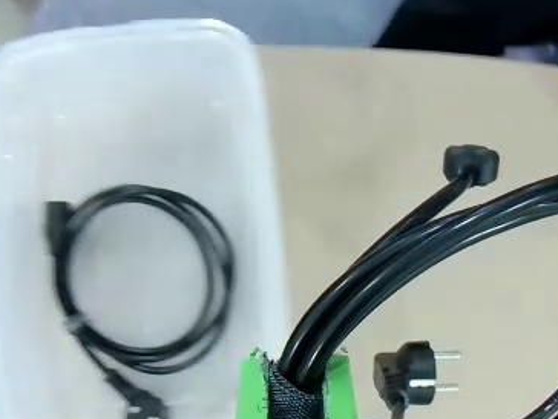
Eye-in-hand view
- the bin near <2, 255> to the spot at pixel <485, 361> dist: 43.2 cm.
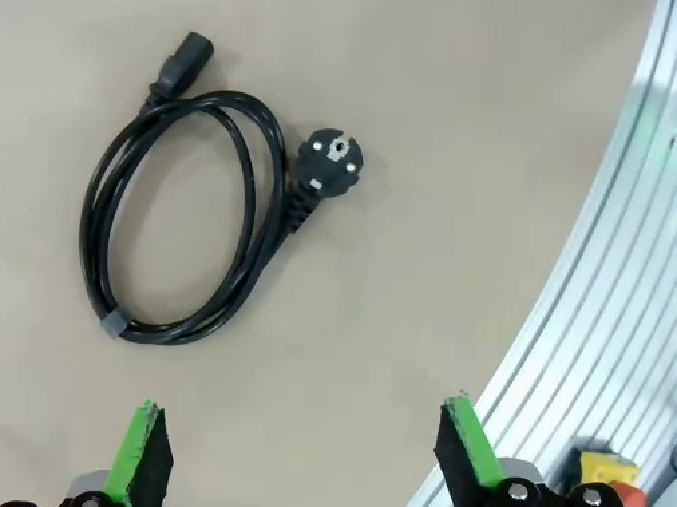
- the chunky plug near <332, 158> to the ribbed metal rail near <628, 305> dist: 41.5 cm.
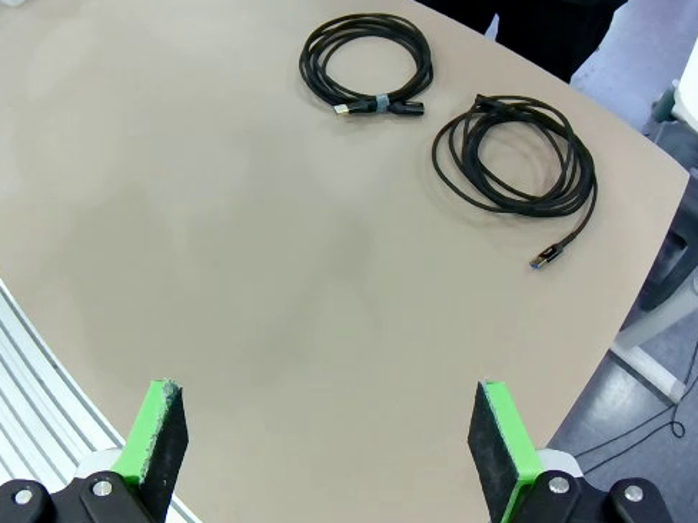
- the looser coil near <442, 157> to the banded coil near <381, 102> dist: 8.7 cm.
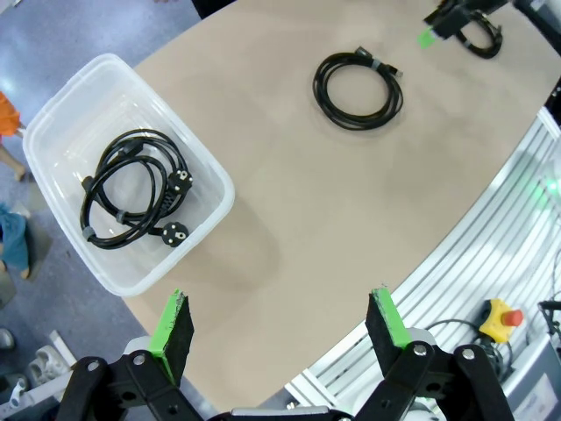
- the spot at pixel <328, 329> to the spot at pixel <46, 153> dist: 53.4 cm.
